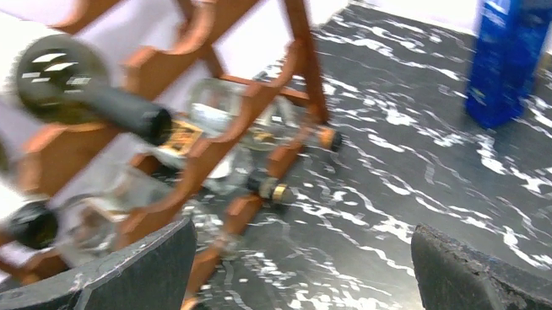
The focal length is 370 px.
Q1. Which is nearer the gripper: the wine bottle at <25, 63>, or the blue bottle at <520, 2>?
A1. the wine bottle

Q2. the wine rack at <155, 66> less than 50 centimeters from the end effector fingertips
A2. yes

